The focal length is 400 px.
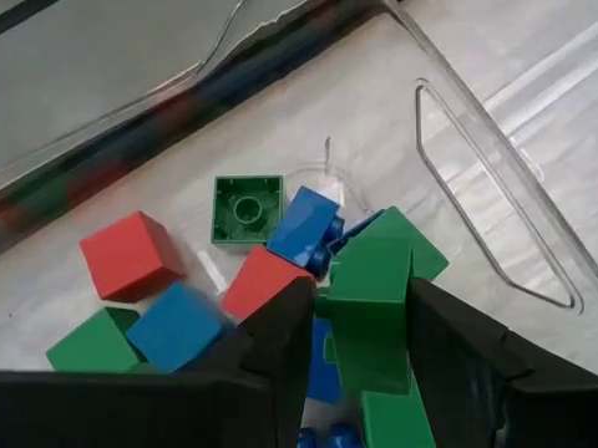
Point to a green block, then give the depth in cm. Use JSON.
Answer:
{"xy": [371, 311], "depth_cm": 9.4}

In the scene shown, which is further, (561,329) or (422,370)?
(561,329)

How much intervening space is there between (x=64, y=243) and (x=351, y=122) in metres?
0.171

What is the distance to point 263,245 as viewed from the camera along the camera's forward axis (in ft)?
0.600

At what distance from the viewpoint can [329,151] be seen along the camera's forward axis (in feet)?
0.728

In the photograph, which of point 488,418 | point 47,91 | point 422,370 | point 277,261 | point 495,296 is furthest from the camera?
point 47,91

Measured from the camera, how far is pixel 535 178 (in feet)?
0.685

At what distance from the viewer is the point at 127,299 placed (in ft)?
0.613

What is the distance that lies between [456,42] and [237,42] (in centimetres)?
12.7

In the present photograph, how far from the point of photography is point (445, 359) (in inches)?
2.96

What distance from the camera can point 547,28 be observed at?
23.1cm

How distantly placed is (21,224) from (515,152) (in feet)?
0.881

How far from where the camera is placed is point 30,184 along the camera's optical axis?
216 millimetres

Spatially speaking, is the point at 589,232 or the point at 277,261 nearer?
the point at 277,261

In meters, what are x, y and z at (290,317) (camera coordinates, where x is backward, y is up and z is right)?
(-0.080, -0.019, -0.002)

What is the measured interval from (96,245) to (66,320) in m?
0.057

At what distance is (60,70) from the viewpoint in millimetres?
253

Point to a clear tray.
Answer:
[493, 187]

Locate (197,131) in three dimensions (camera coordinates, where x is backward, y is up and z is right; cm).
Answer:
(-23.2, 5.3, -5.8)
